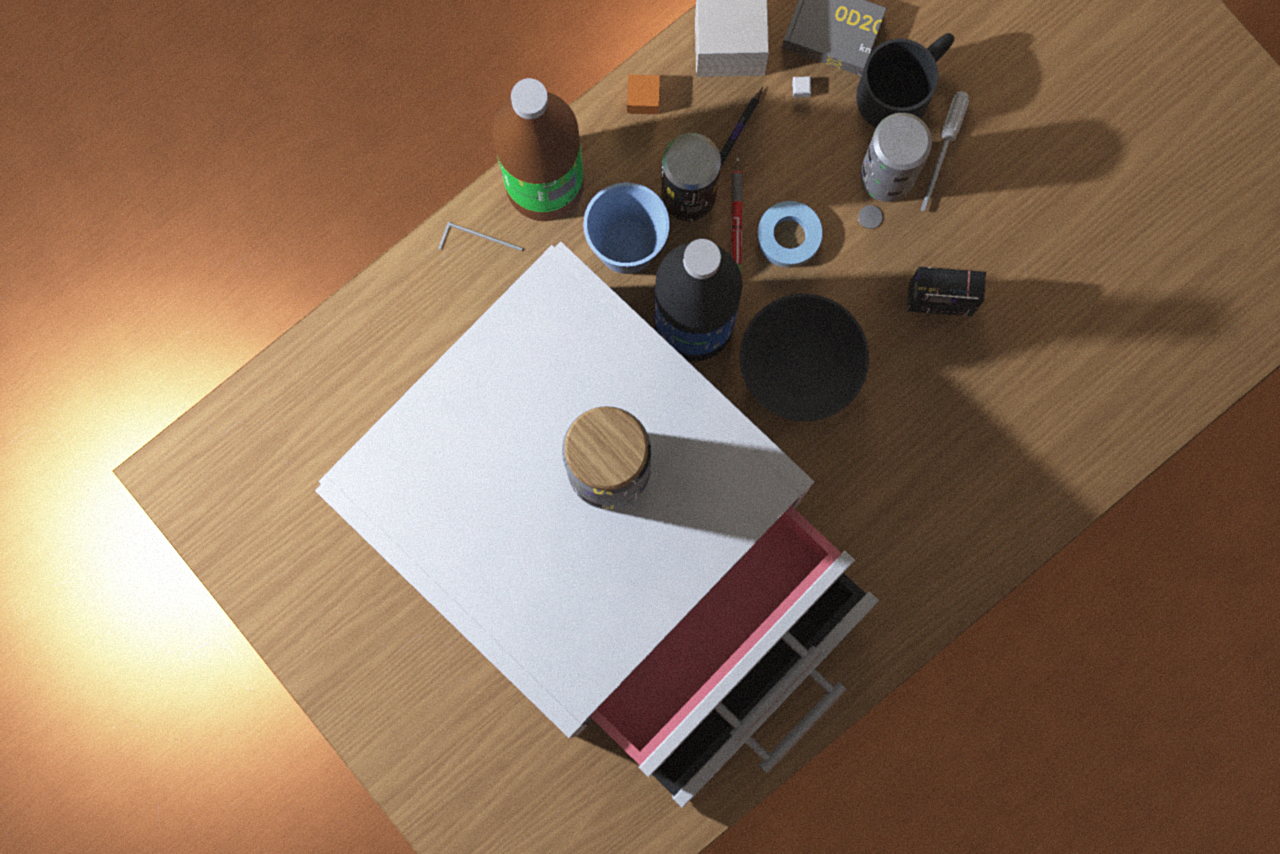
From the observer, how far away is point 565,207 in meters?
2.14

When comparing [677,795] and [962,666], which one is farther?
[962,666]

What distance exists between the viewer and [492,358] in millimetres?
1942

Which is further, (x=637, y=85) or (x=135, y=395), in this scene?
(x=135, y=395)

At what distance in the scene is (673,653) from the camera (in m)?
2.00

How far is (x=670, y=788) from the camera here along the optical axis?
6.632 ft

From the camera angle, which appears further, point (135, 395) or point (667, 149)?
point (135, 395)

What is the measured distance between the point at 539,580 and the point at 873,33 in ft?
2.12

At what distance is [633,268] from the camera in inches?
82.92

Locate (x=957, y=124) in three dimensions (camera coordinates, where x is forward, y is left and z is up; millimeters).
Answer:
(2171, -304, 290)

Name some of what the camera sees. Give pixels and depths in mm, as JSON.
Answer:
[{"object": "jar", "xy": [607, 457], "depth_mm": 1780}, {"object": "box", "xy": [946, 291], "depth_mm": 2080}]

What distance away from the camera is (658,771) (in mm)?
2024

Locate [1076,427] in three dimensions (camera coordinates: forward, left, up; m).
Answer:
(2.146, -0.414, 0.000)

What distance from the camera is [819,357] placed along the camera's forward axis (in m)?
2.15

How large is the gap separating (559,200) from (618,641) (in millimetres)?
441

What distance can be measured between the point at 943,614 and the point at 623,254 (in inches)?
17.95

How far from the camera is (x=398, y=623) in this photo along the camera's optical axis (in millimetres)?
2123

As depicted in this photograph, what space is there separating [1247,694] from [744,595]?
1.11 meters
